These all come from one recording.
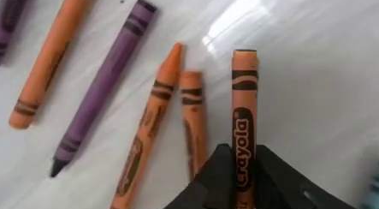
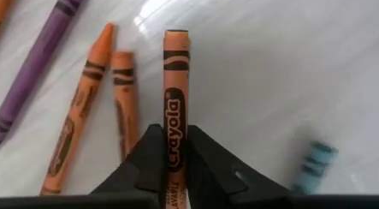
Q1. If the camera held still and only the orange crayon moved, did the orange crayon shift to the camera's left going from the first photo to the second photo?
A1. yes

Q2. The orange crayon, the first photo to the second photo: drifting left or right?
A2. left

